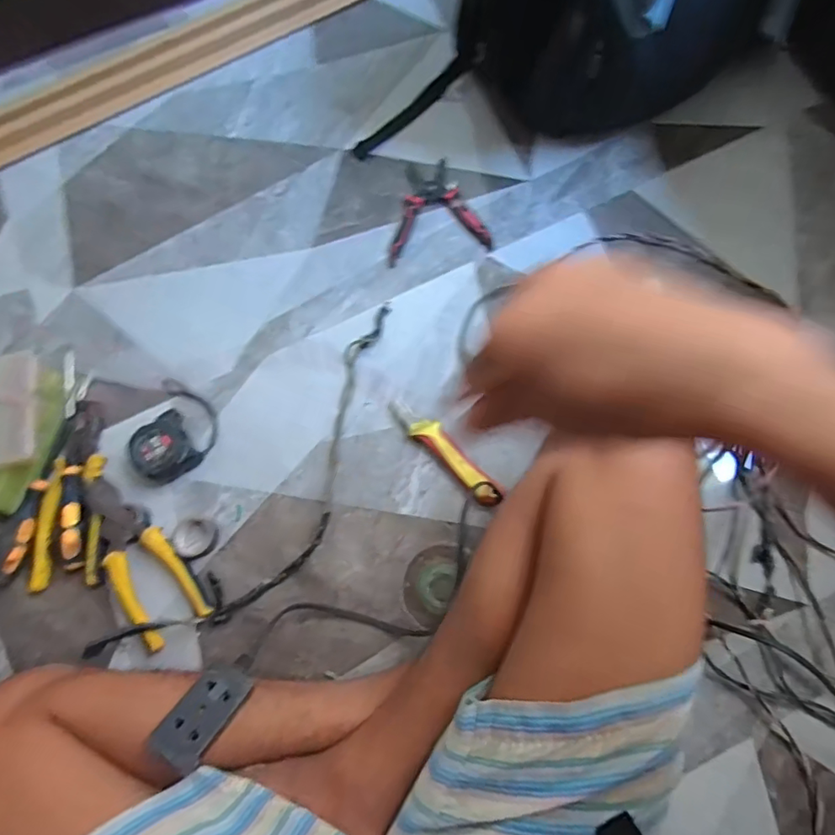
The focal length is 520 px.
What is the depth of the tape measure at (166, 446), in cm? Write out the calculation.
Edges: (133, 469), (189, 434)
Actual size across the line of sight ~ 7.5 cm
Size in pixels = sqrt((189 - 133)**2 + (469 - 434)**2) = 66 px
Depth = focal length * actual size / size in pixels = 520 * 7.5 / 66 = 59.1 cm
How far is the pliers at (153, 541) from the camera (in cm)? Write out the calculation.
Edges: (86, 475), (207, 616)
Actual size across the line of sight ~ 20.1 cm
Size in pixels = sqrt((207 - 86)**2 + (616 - 475)**2) = 186 px
Depth = focal length * actual size / size in pixels = 520 * 20.1 / 186 = 56.2 cm
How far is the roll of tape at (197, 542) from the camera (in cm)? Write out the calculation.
Edges: (170, 537), (219, 537)
Actual size across the line of sight ~ 5.4 cm
Size in pixels = 219 - 170 = 49 px
Depth = focal length * actual size / size in pixels = 520 * 5.4 / 49 = 57.3 cm
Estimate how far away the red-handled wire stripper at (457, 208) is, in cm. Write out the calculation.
Edges: (443, 158), (390, 267)
Actual size across the line of sight ~ 15.9 cm
Size in pixels = sqrt((443 - 390)**2 + (267 - 158)**2) = 121 px
Depth = focal length * actual size / size in pixels = 520 * 15.9 / 121 = 68.3 cm
